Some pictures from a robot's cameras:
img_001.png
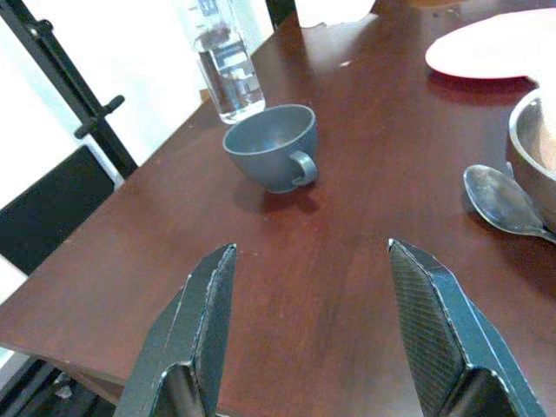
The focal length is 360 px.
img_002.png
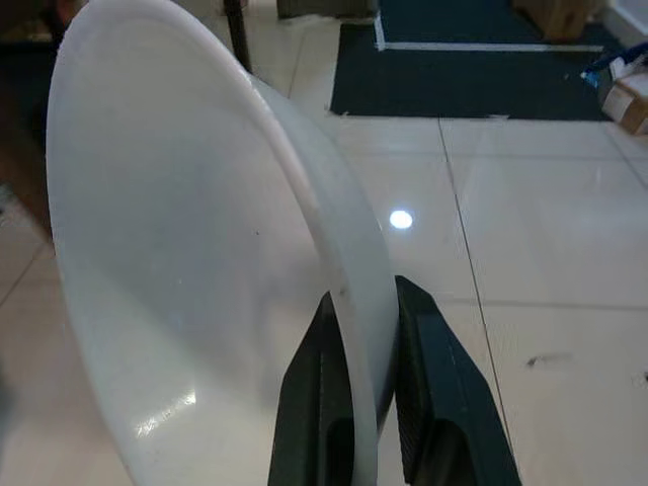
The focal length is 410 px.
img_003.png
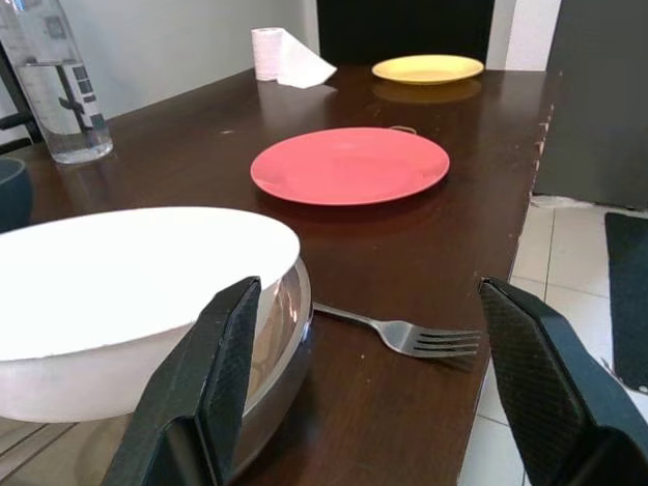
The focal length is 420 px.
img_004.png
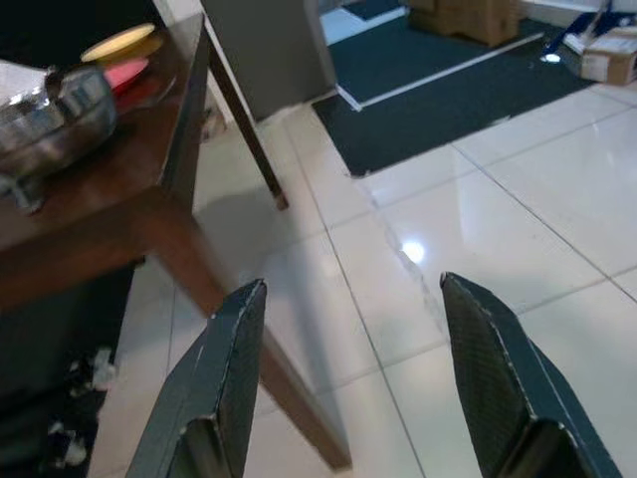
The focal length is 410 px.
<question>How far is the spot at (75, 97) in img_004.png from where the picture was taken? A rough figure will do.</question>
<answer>398 mm.</answer>
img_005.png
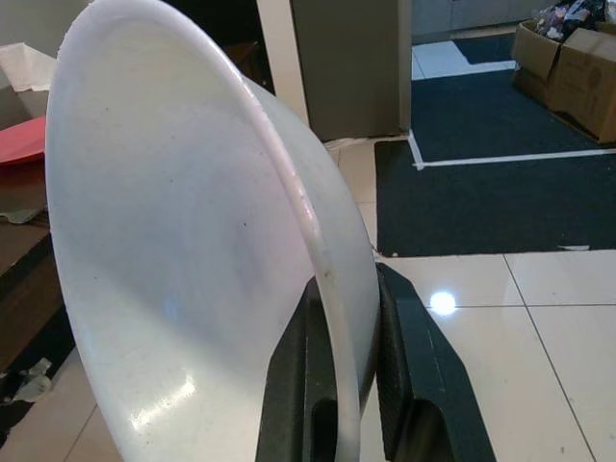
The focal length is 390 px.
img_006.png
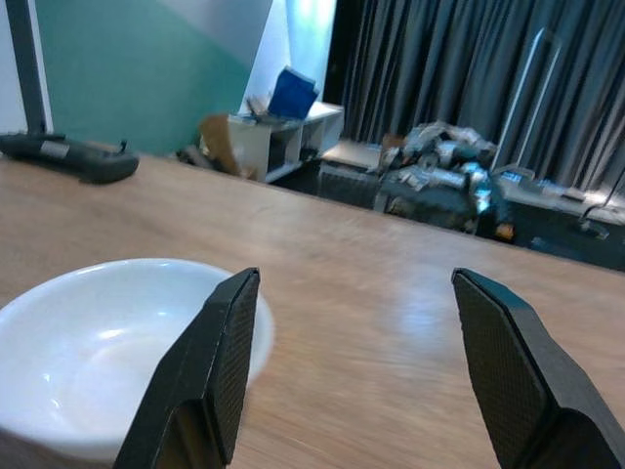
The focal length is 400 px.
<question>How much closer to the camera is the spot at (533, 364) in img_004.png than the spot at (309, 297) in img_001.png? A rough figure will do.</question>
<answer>189 mm.</answer>
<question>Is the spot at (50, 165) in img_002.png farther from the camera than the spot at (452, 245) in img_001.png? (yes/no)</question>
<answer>No.</answer>
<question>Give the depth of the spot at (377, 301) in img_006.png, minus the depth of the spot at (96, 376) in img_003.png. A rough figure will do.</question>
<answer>268 mm.</answer>
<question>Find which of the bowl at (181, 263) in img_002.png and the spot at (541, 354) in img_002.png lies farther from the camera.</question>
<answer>The spot at (541, 354) in img_002.png.</answer>
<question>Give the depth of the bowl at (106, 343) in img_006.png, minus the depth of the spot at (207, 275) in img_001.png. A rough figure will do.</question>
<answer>185 mm.</answer>
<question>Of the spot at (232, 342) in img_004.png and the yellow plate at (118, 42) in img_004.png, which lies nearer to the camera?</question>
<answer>The spot at (232, 342) in img_004.png.</answer>
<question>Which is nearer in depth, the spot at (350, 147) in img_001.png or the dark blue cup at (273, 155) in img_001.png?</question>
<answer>The dark blue cup at (273, 155) in img_001.png.</answer>
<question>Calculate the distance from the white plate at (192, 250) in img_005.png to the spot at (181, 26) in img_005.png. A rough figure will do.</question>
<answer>106 mm.</answer>
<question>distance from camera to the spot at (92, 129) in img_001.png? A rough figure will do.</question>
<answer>1089 mm.</answer>
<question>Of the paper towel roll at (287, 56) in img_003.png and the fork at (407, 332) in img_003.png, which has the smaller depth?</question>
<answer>The fork.</answer>
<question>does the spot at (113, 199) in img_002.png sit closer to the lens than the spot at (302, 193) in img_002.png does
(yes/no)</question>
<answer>No.</answer>
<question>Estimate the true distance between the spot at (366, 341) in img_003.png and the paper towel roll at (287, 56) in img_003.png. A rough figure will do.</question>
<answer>726 mm.</answer>
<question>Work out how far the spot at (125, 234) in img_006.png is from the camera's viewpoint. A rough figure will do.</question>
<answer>440 mm.</answer>
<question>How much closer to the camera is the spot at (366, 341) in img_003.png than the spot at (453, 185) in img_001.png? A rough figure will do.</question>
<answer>63 mm.</answer>
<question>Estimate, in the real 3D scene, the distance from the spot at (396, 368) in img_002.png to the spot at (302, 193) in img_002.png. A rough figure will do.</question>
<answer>40 mm.</answer>
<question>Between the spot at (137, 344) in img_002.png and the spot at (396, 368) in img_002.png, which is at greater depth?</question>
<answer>The spot at (137, 344) in img_002.png.</answer>
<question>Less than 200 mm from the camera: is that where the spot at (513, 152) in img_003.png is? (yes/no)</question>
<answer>No.</answer>
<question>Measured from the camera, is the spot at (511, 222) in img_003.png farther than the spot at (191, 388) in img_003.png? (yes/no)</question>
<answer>Yes.</answer>
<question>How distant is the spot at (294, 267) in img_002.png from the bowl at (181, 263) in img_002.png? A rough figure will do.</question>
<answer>54 mm.</answer>
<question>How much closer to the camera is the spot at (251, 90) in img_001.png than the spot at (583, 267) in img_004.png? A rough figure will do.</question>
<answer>410 mm.</answer>
